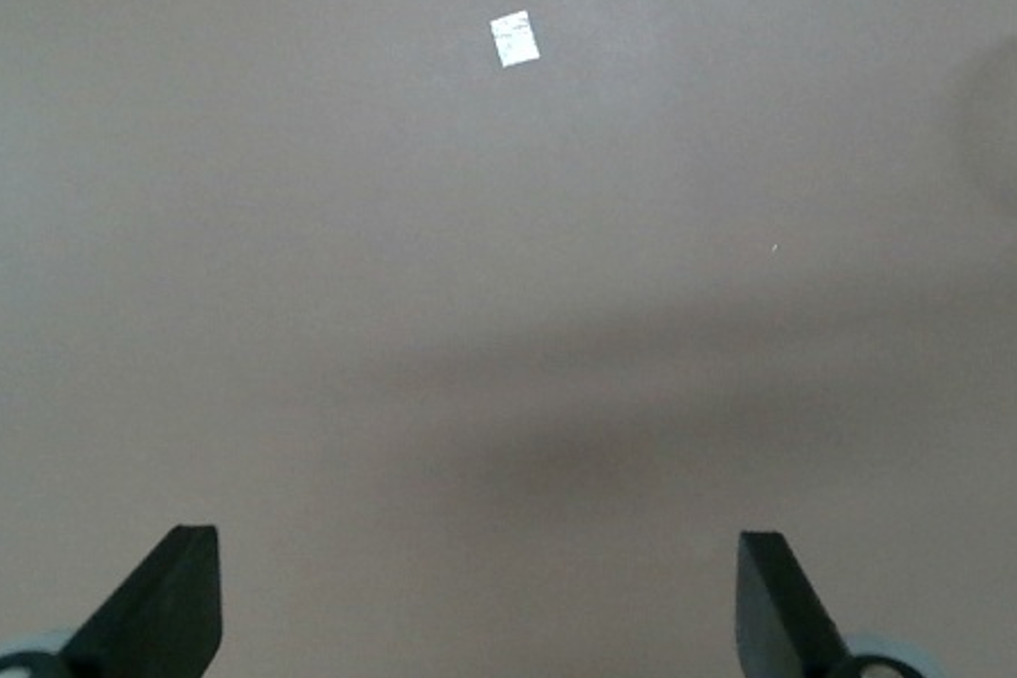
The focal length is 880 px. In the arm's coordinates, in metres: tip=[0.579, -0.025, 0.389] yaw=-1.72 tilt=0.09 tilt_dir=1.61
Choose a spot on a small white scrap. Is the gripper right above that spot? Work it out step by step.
Small white scrap: at (513, 30)
Going straight down, the gripper lands at: (575, 247)
Offset right in the image: about -0.037 m
Offset up in the image: about 0.138 m
Image right, in the arm's axes = (cos(yaw), sin(yaw)) = (cos(-1.72), sin(-1.72)) = (-0.149, -0.989)
Image up, in the arm's axes = (-sin(yaw), cos(yaw)) = (0.989, -0.149)
Move = offset right * image right + offset up * image up = -0.037 * (-0.149, -0.989) + 0.138 * (0.989, -0.149) = (0.142, 0.016) m
Goal = tip + move = (0.579, -0.025) + (0.142, 0.016) = (0.721, -0.009) m
Length of the move = sqrt(0.142^2 + 0.016^2) = 0.143 m
Lined up (within 0.02 m)? 0.143 >= 0.02, so no
